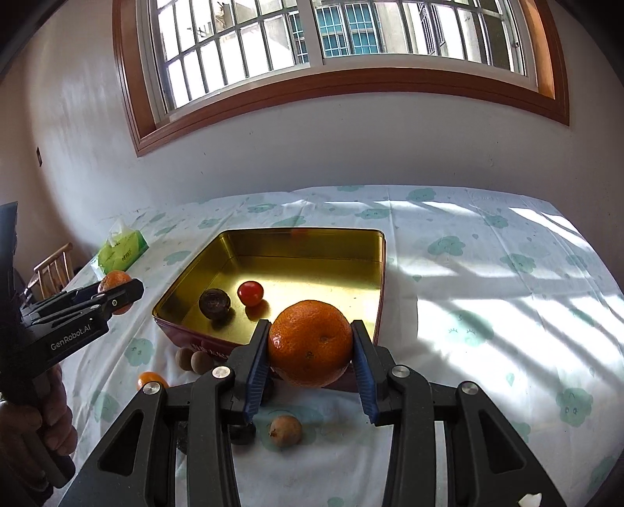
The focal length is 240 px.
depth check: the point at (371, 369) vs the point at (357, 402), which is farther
The point at (357, 402).

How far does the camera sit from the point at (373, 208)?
About 16.7 inches.

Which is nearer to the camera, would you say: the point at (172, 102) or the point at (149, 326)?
The point at (149, 326).

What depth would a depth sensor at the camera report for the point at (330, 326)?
About 4.0 inches.

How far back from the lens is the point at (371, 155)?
About 22.5 inches.

